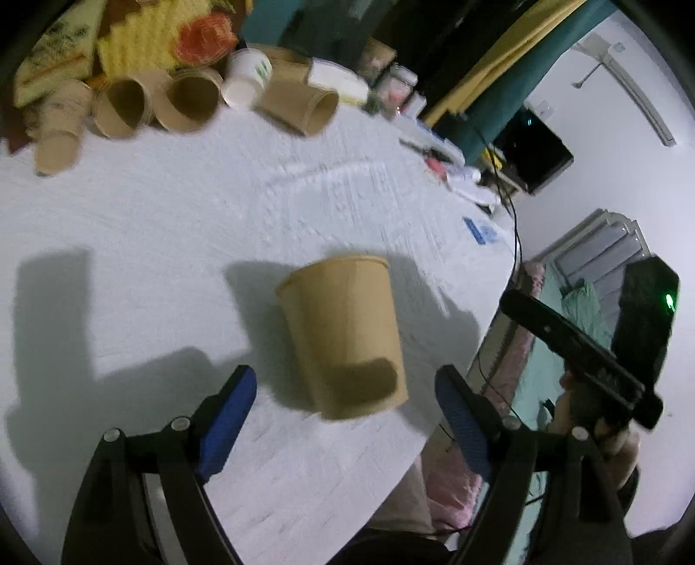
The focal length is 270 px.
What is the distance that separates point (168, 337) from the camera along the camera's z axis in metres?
0.133

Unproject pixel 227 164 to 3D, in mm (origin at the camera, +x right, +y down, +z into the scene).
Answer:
(-112, -126, 217)

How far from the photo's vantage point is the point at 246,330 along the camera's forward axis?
0.161m

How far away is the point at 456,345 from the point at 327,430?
16.0cm

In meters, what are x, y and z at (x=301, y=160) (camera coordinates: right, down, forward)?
(-0.049, -0.153, 0.269)

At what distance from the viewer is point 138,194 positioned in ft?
0.520

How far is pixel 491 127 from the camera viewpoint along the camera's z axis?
30.30 inches

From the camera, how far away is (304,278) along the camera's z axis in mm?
134

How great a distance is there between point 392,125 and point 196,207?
1.529 ft

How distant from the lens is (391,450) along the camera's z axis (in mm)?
166

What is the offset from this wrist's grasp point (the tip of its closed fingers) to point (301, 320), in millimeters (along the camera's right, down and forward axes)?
(-22, -22, 6)

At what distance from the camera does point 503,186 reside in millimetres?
1259

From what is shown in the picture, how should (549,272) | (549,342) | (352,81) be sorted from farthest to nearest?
(549,272), (352,81), (549,342)

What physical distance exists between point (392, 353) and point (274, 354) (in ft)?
0.245

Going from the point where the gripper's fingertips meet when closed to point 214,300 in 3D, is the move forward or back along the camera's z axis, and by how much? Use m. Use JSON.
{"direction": "forward", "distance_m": 0.028}

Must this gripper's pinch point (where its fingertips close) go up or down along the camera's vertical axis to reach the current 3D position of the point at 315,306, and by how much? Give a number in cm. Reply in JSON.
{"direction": "up", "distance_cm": 3.0}

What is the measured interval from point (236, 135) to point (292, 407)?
27.9 centimetres

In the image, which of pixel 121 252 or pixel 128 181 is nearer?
pixel 121 252

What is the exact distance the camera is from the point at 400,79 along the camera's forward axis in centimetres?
43.6

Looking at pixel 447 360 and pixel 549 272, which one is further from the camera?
pixel 549 272

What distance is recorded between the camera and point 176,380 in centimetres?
12.5

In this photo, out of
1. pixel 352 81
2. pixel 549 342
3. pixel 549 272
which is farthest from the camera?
pixel 549 272

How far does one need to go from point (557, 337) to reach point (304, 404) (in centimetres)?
16.5

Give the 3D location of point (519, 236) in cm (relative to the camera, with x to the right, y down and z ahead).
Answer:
(138.0, -47.5, 174.1)

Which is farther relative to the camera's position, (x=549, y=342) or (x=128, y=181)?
(x=128, y=181)

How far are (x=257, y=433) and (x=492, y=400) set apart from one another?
868mm

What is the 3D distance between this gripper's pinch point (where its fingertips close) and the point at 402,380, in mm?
33
